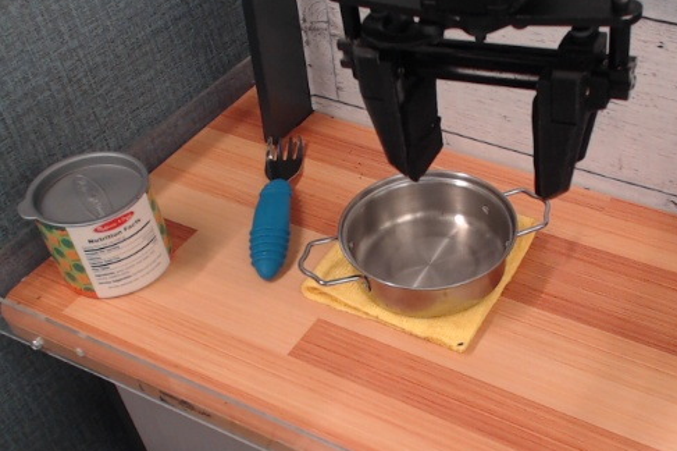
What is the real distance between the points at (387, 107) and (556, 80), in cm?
6.2
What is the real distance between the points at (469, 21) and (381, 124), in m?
0.055
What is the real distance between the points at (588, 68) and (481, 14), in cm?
3.6
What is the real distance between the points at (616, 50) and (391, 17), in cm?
7.7
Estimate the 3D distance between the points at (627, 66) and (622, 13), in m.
0.018
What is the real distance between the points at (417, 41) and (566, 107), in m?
0.058
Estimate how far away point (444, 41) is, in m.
0.282
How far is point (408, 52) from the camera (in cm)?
28.1
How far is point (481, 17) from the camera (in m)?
0.254
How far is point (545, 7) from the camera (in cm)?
25.3
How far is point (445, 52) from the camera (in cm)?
27.7
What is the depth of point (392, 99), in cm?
28.5
